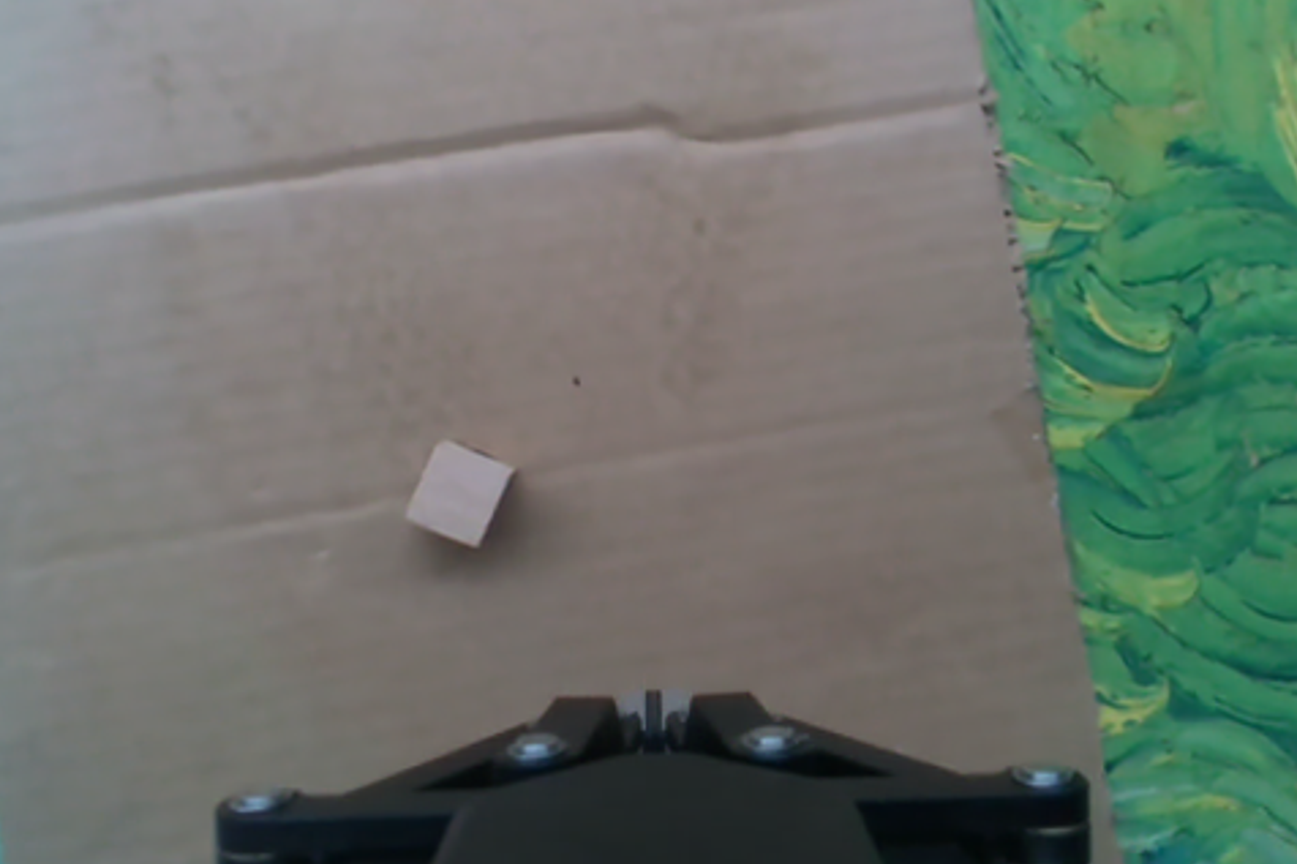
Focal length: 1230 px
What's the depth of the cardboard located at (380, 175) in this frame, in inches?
12.5 inches

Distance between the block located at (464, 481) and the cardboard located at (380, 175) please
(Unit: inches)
3.2 inches

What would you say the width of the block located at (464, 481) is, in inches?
0.7 inches

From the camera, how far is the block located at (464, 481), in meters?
0.303 meters

